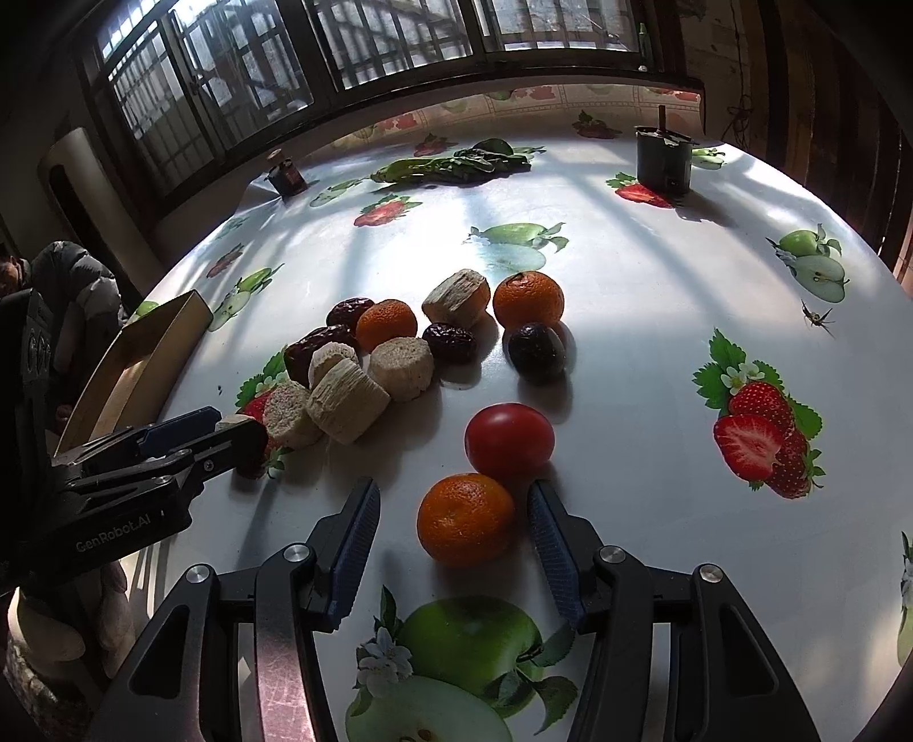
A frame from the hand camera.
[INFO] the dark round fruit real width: 24mm
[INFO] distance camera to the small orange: 102mm
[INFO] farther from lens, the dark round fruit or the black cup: the black cup
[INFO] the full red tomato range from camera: 117mm
